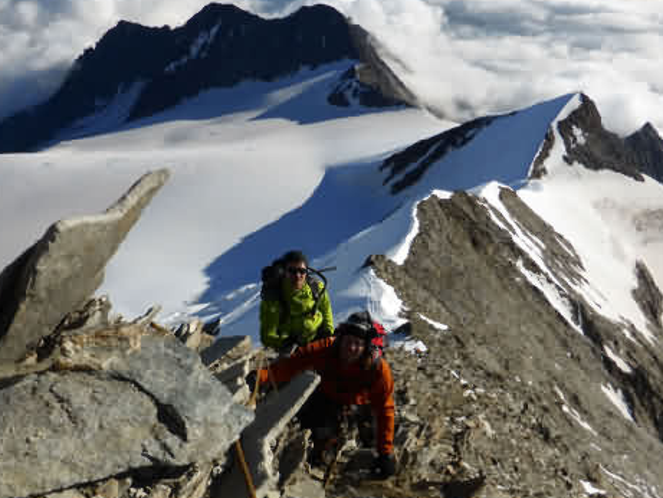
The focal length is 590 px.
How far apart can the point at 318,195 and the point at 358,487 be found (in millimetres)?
69457

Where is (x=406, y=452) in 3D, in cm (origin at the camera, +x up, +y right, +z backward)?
(-328, 120, -934)

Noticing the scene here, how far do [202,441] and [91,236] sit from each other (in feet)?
8.95

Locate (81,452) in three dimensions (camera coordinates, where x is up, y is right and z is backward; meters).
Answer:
(-1.76, -2.17, -4.97)

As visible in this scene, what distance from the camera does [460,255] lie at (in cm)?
2657

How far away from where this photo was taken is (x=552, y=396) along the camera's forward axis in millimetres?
20418

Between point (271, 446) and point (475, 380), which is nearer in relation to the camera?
point (271, 446)

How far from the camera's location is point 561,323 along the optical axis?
98.3ft

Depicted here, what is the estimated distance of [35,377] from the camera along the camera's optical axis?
513 cm

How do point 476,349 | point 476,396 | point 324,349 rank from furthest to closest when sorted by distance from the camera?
1. point 476,349
2. point 476,396
3. point 324,349

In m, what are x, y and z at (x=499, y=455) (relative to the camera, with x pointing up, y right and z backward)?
(-4.23, 3.45, -11.94)

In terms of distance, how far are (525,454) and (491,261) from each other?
16.7 m

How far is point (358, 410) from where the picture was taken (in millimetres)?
7997

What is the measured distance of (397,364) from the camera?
1402 centimetres

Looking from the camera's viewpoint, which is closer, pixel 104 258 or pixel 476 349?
pixel 104 258

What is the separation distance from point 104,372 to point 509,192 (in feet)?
135

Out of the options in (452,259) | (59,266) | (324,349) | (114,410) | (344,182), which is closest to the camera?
(114,410)

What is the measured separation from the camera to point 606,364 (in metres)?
30.8

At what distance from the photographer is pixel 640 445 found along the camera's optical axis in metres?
24.0

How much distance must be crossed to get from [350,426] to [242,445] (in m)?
2.34

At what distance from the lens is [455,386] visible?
46.6 feet

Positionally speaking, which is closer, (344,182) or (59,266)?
(59,266)

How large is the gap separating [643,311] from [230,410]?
52596 millimetres
